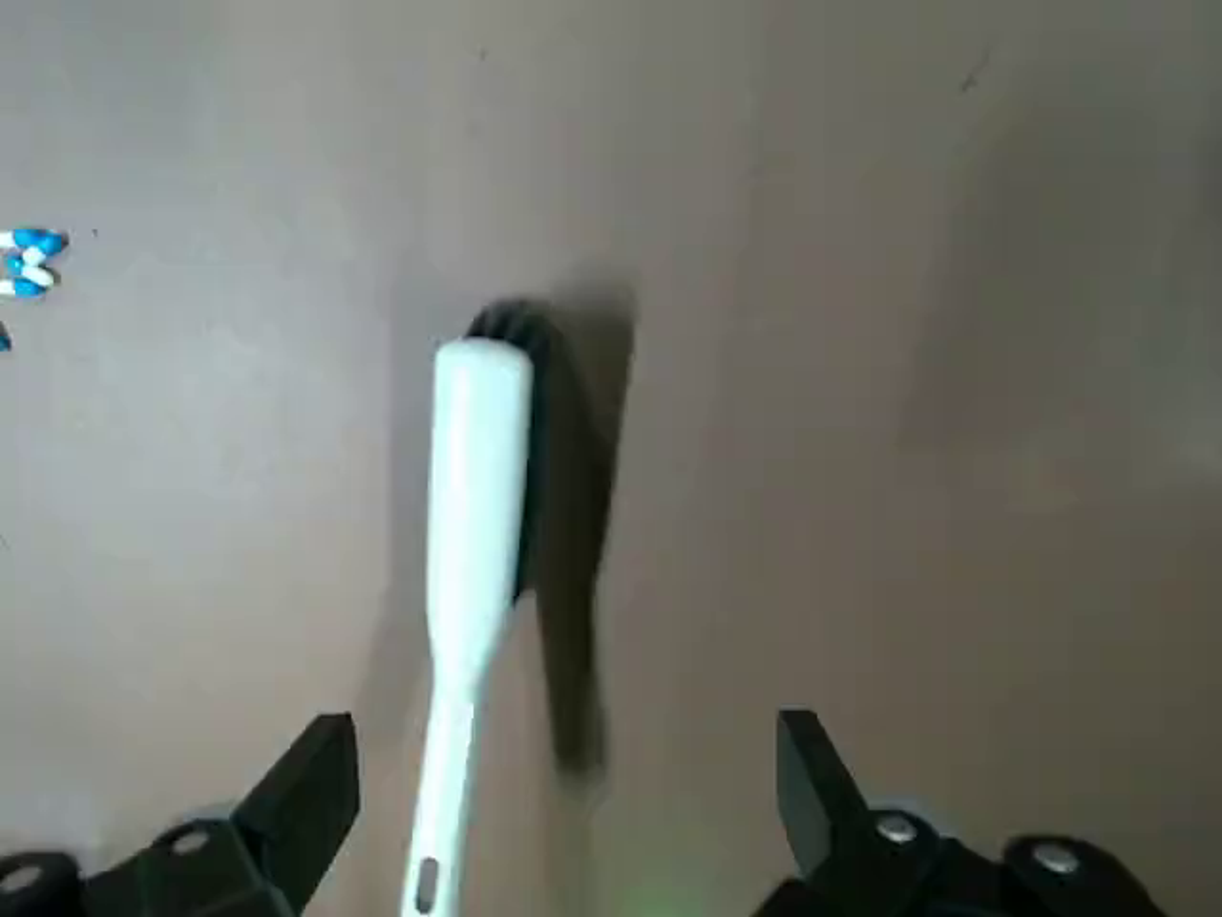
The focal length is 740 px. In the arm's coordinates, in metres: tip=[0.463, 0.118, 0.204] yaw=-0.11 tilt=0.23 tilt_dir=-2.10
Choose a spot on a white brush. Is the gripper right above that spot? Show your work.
White brush: pixel (482, 377)
Spot straight below the gripper: (636, 440)
Offset right in the image: about -0.056 m
Offset up in the image: about 0.042 m
Image right, in the arm's axes = (cos(yaw), sin(yaw)) = (cos(-0.11), sin(-0.11)) = (0.994, -0.110)
Image up, in the arm's axes = (-sin(yaw), cos(yaw)) = (0.110, 0.994)
Move = offset right * image right + offset up * image up = -0.056 * (0.994, -0.110) + 0.042 * (0.110, 0.994) = (-0.051, 0.048) m
Target = tip + move = (0.463, 0.118) + (-0.051, 0.048) = (0.412, 0.166) m
Distance to move = sqrt((-0.051)^2 + 0.048^2) = 0.070 m
Lined up (within 0.02 m)? 0.070 >= 0.02, so no
